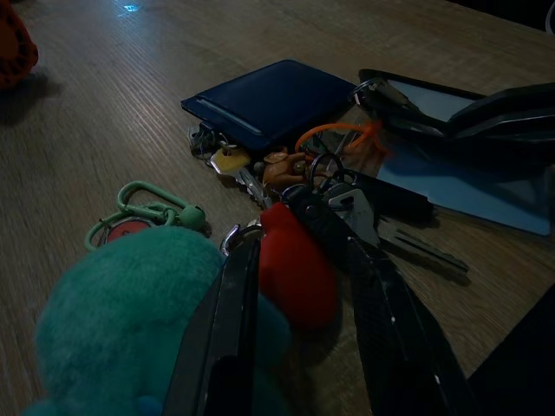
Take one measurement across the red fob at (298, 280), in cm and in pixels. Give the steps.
Physical span: about 4.3 cm
Endpoints: (263, 234), (330, 320)
Apparent span = sqrt((330 - 263)^2 + (320 - 234)^2) = 109 px
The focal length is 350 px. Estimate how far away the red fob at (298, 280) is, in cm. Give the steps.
Depth = focal length * physical span / apparent span = 350 * 4.3 / 109 = 13.8 cm
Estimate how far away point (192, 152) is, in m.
0.224
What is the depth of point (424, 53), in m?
0.299
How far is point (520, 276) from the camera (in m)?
0.158
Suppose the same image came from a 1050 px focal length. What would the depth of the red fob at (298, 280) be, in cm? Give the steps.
Depth = focal length * physical span / apparent span = 1050 * 4.3 / 109 = 41.4 cm
